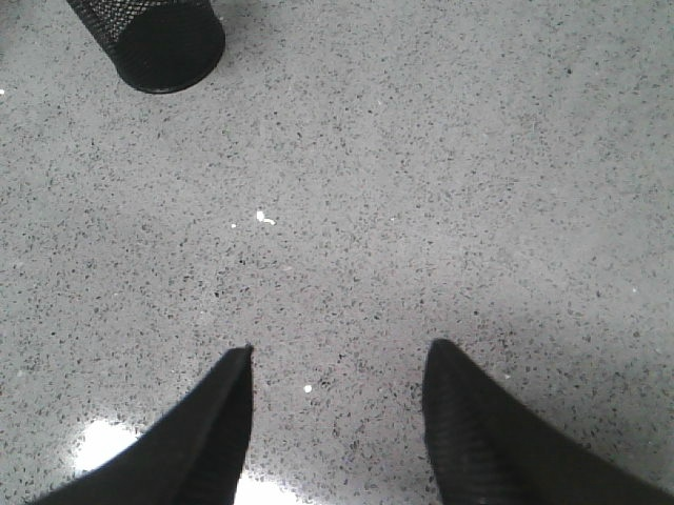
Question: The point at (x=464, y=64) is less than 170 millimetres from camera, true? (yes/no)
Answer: No

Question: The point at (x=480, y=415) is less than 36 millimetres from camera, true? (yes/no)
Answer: No

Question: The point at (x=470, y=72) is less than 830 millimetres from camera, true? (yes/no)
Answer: Yes

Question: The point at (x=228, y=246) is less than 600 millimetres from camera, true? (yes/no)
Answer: Yes

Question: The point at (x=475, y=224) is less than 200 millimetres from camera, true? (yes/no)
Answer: No

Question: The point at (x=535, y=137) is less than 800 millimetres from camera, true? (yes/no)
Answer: Yes

